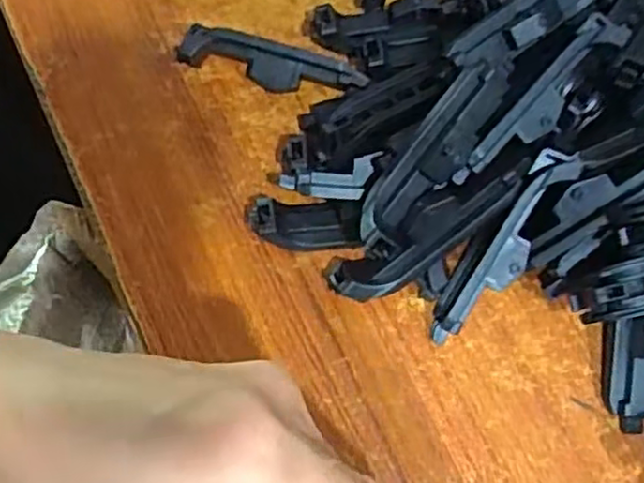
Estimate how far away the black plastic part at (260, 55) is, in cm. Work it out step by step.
Endpoints: (183, 37), (365, 86)
Physical span ≈ 7.6 cm
Span in pixels = √((365 − 183)² + (86 − 37)²) = 188 px
Focal length ≈ 700 px
Distance from the camera = focal length × physical span ÷ span in pixels = 700 × 7.6 ÷ 188 = 28.3 cm
